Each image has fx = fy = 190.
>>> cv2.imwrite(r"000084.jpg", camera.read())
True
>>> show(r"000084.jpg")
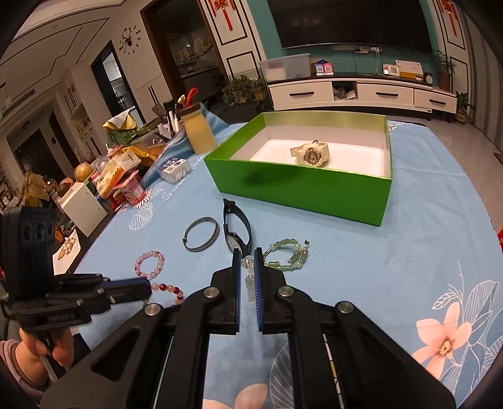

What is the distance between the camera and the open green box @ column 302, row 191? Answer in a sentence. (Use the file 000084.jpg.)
Measured from the camera, the open green box @ column 302, row 191 is 0.240m away.
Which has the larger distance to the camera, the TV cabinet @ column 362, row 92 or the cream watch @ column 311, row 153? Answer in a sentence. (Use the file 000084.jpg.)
Comparing how far the TV cabinet @ column 362, row 92 and the cream watch @ column 311, row 153 are from the camera, the farther is the TV cabinet.
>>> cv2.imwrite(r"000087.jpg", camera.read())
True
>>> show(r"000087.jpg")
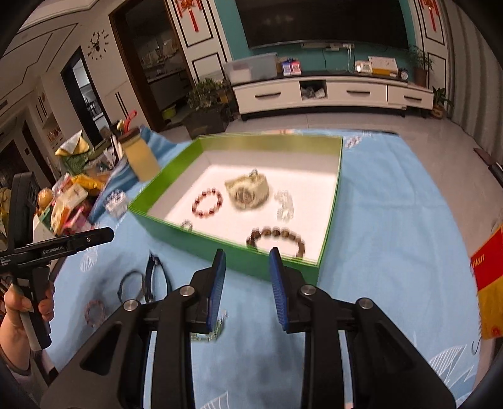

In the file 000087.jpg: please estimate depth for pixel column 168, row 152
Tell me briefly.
The scene depth at pixel column 168, row 152 is 0.541m.
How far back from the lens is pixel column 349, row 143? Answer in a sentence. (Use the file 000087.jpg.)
The z-distance from the camera to pixel column 349, row 143 is 0.365m.
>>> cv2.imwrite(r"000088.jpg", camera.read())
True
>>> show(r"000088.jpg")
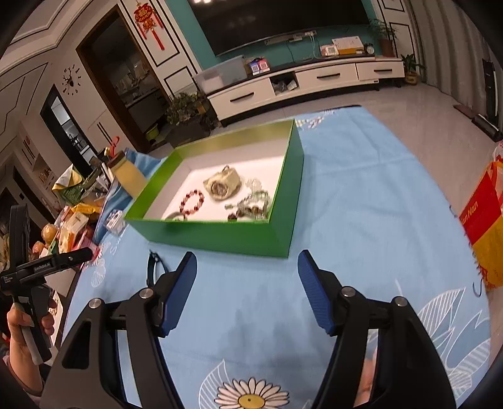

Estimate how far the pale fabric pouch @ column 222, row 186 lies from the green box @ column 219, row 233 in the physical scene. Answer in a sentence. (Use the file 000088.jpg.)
Taking depth into account, the green box @ column 219, row 233 and the pale fabric pouch @ column 222, row 186 are 0.124m apart.
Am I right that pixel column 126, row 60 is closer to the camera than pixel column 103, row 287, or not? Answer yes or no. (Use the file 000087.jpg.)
No.
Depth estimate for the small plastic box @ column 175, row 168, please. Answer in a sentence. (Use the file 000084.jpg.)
The estimated depth of the small plastic box @ column 175, row 168 from the camera is 0.424m.
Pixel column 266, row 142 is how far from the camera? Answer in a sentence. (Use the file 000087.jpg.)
The z-distance from the camera to pixel column 266, row 142 is 0.312m.
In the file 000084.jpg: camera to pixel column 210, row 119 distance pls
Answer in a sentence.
The distance from the camera to pixel column 210, row 119 is 0.562m.
